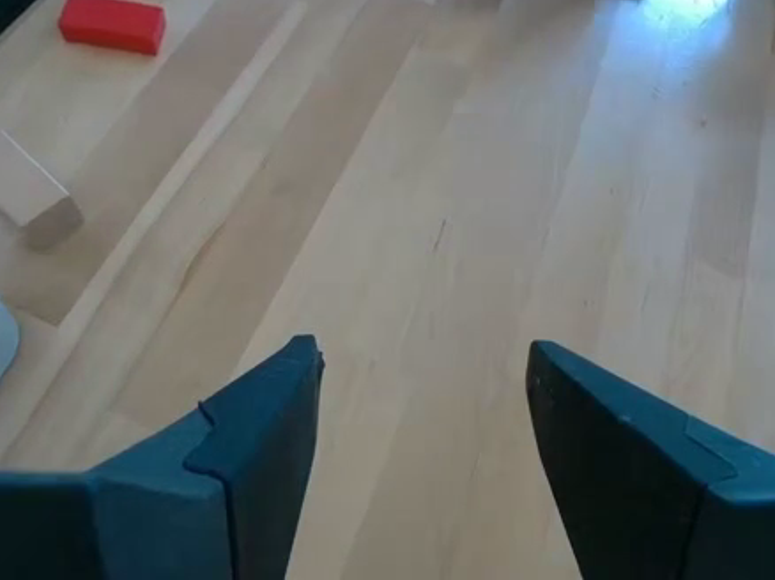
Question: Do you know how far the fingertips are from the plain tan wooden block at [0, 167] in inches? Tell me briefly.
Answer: Approximately 11.6 inches.

